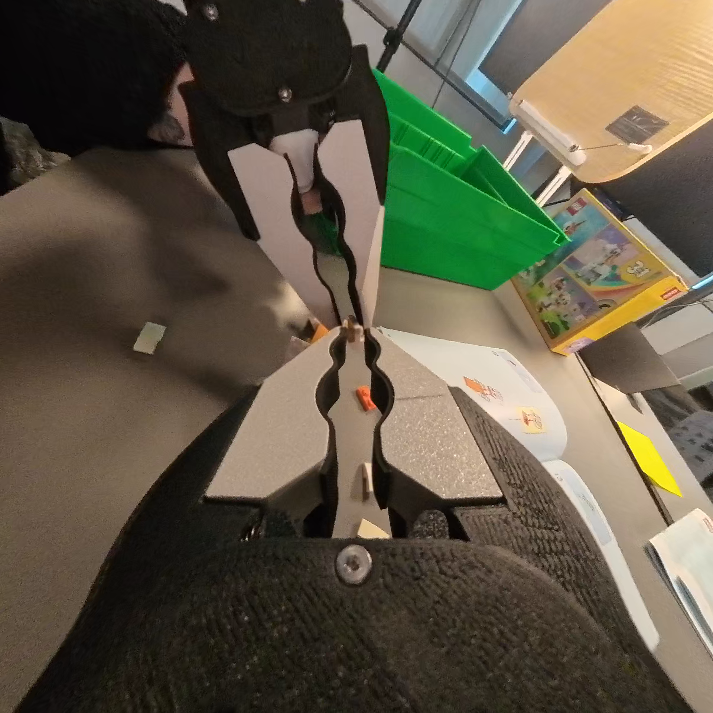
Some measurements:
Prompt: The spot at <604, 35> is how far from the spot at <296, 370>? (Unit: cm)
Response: ~81.7 cm

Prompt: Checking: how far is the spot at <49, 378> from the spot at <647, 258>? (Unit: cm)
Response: ~52.0 cm

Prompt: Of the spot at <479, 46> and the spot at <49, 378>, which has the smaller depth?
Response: The spot at <49, 378>

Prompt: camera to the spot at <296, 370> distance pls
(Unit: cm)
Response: ~10.4 cm

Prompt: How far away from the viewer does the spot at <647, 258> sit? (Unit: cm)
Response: ~34.0 cm

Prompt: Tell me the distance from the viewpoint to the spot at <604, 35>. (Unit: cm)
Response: ~51.1 cm

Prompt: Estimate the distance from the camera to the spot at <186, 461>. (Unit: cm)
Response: ~7.2 cm

